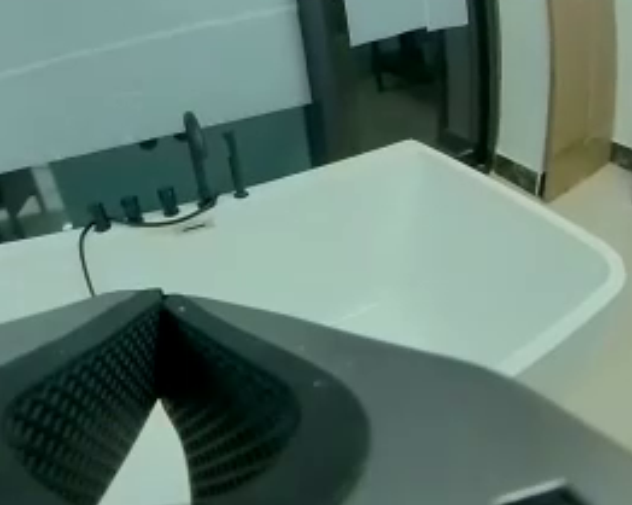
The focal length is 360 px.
> Could you estimate how far point <495, 78> is from the camera?
1.54 m
> Could you estimate how far point <30, 76> is from the camera?
0.88 m
> Could you estimate how far point <268, 8> is from the camera?
1.08 m
